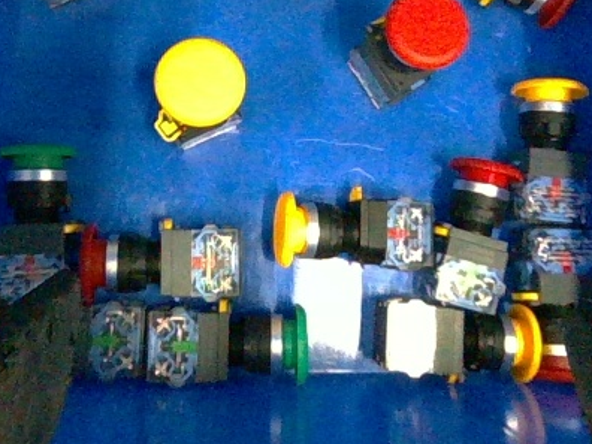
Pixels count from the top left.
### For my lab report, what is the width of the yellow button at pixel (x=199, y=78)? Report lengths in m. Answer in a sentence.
The physical width of the yellow button at pixel (x=199, y=78) comes out to 0.039 meters.

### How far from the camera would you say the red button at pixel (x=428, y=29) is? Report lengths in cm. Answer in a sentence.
The red button at pixel (x=428, y=29) lies at roughly 26.1 centimeters from the camera.

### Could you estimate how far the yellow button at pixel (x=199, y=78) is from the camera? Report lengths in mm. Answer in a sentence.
The yellow button at pixel (x=199, y=78) is at a depth of 250 millimeters.

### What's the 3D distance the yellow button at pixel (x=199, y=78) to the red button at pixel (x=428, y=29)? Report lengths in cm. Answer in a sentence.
A straight line from the yellow button at pixel (x=199, y=78) to the red button at pixel (x=428, y=29) would be 10.2 centimeters long.

